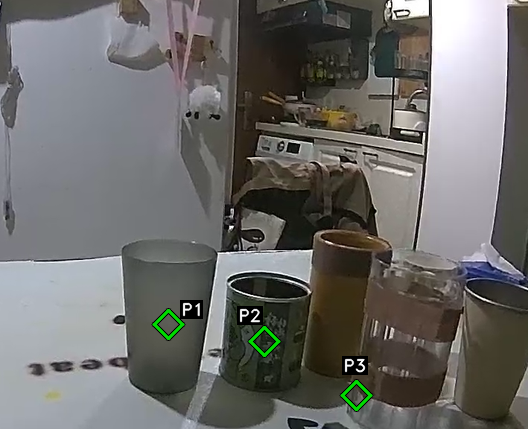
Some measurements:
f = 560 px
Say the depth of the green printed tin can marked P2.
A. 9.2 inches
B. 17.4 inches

B. 17.4 inches

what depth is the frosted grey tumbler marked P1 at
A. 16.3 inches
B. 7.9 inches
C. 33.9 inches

A. 16.3 inches

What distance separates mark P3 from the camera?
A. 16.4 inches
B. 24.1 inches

A. 16.4 inches

